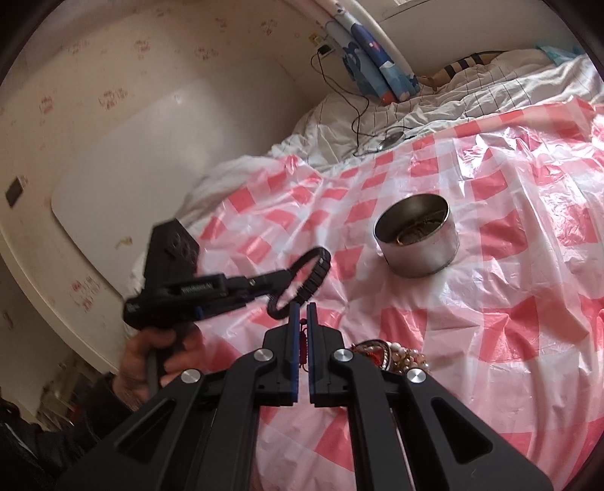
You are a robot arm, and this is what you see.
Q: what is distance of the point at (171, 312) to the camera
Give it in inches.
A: 7.3 inches from the camera.
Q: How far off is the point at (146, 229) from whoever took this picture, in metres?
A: Close to 0.657 metres.
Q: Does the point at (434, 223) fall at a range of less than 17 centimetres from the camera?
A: No
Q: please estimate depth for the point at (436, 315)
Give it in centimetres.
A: Its depth is about 18.5 centimetres.
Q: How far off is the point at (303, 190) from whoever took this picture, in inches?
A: Approximately 23.4 inches.
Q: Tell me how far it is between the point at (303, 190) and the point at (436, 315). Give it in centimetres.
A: Close to 48.2 centimetres.
